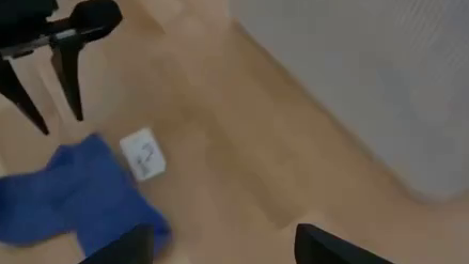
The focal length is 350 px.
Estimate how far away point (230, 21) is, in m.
0.46
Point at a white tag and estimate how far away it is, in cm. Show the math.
Location: (141, 150)
Edge pixels: (129, 162), (158, 147)
Size in pixels = √((158 − 129)² + (162 − 147)²) = 33 px
Actual size ≈ 3.7 cm
Distance = focal length × actual size / size in pixels = 350 × 3.7 / 33 = 39.2 cm
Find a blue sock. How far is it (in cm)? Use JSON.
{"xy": [77, 197], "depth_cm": 34.8}
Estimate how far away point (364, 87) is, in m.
0.29
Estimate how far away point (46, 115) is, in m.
0.43
